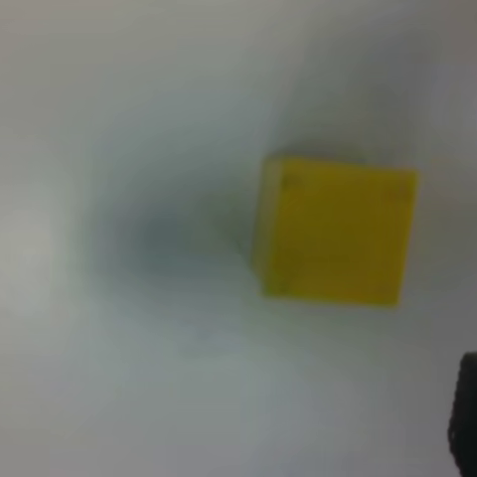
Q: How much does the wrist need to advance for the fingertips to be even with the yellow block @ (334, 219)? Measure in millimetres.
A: Approx. 62 mm.
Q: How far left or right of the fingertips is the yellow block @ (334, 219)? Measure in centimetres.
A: 4.1 cm right.
